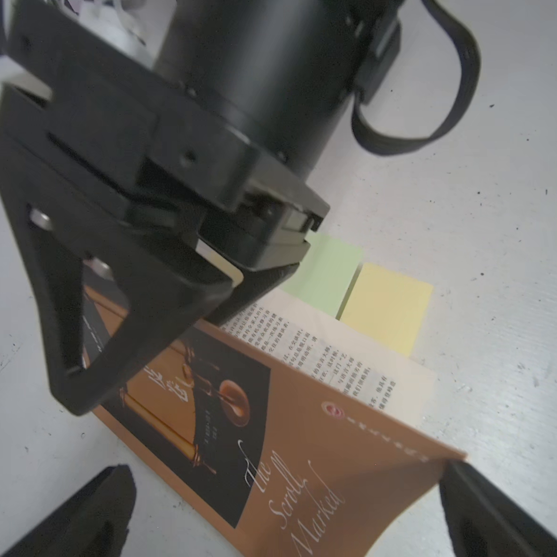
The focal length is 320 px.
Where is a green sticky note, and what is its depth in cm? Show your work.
Location: (324, 274)
Endpoints: (307, 303), (341, 240)
Span in the image = sqrt((341 - 307)**2 + (303 - 240)**2) = 72 px
True span ~ 5.7 cm
Distance from the camera = focal length * true span / span in the image = 320 * 5.7 / 72 = 25.3 cm
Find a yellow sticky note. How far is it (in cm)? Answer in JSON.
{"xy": [384, 304], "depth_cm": 23.2}
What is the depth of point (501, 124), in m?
0.278
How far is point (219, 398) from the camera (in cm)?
13.6
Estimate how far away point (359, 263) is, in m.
0.250
